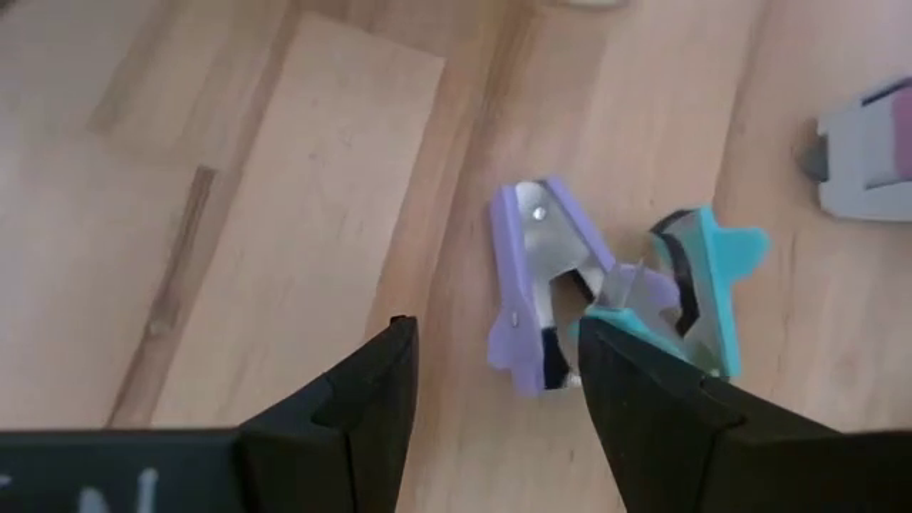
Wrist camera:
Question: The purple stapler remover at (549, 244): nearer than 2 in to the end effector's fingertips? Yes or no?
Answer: Yes.

